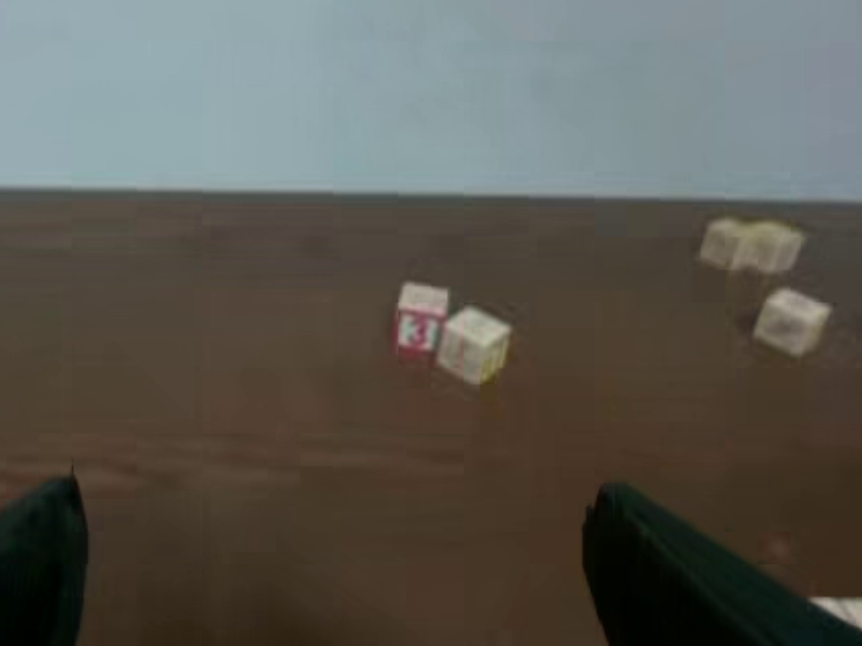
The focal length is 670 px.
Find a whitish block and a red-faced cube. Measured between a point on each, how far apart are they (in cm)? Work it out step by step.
Whitish block: at (793, 315), depth ≈ 42.9 cm
Red-faced cube: at (421, 305), depth ≈ 40.7 cm
Gap across the image ≈ 24.6 cm
Depth gap = 42.9 - 40.7 = 2.2 cm
Straight-line distance = √(gap across the image² + depth gap²) = √(24.6² + 2.2²) = 24.7 cm
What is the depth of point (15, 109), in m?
0.552
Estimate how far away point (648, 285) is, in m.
0.509
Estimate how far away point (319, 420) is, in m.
0.359
